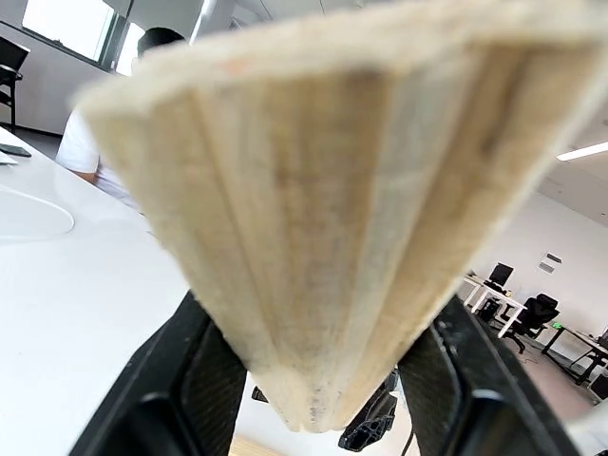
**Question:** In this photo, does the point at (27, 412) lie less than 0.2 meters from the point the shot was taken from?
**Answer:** No.

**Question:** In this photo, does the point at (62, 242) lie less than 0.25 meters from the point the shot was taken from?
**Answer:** No.

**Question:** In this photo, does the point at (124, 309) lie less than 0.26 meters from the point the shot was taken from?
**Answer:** No.

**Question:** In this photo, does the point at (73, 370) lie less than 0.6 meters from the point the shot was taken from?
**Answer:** Yes.

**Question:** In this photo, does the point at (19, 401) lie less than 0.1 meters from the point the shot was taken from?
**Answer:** No.

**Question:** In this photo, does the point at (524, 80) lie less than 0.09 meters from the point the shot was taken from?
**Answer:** Yes.

